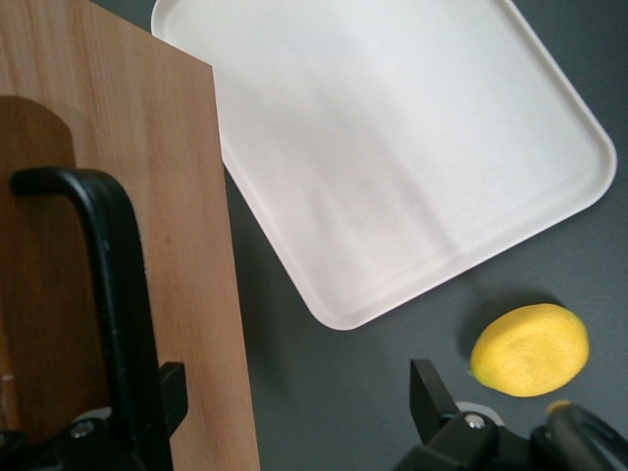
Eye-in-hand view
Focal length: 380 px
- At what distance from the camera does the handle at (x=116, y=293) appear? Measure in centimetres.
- Approximately 9.6 centimetres.
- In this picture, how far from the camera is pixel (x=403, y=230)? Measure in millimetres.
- Approximately 325 millimetres.
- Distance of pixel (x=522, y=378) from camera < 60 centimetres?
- Yes.
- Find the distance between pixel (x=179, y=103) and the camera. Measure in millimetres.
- Approximately 185 millimetres.
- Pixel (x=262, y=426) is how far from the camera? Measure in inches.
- Approximately 16.2 inches.
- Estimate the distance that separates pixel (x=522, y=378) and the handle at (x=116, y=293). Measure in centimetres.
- Approximately 27.7 centimetres.
